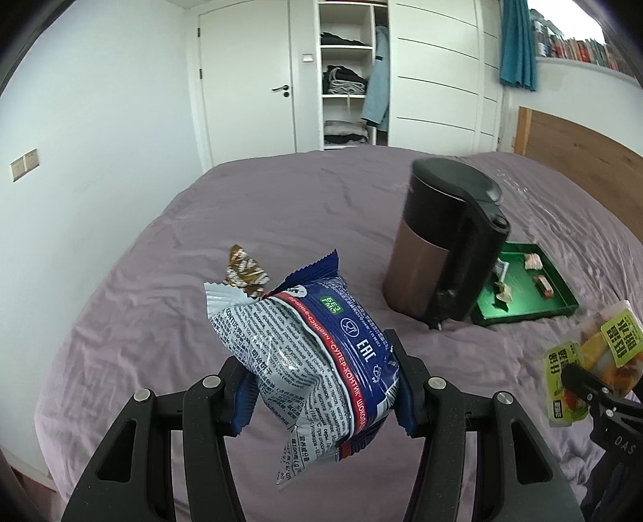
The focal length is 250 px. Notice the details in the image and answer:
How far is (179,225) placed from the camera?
633 mm

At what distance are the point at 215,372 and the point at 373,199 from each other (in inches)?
23.37

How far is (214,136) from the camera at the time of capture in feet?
6.10

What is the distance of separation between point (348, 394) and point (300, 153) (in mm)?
1250

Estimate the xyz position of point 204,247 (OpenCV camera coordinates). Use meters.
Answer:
(-0.275, -0.054, 0.533)

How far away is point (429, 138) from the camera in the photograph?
137.8 centimetres

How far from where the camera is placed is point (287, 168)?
38.19 inches

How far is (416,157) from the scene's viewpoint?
105.3 centimetres

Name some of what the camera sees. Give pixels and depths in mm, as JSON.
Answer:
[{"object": "white door", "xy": [249, 96], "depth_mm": 1636}, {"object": "open wardrobe", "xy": [345, 80], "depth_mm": 1261}]

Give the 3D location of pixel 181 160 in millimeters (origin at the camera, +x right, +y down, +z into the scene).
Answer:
(-1146, -901, 1647)

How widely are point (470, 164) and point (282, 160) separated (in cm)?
96.5

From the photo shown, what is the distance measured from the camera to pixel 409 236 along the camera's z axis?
0.30m

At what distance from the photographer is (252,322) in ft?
0.27

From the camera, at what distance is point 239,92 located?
1.60 metres

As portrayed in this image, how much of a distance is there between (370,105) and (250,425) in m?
1.64

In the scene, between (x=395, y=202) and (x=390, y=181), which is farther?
(x=390, y=181)

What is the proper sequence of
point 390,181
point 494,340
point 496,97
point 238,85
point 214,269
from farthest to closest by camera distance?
point 238,85, point 496,97, point 390,181, point 214,269, point 494,340

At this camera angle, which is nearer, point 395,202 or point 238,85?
point 395,202
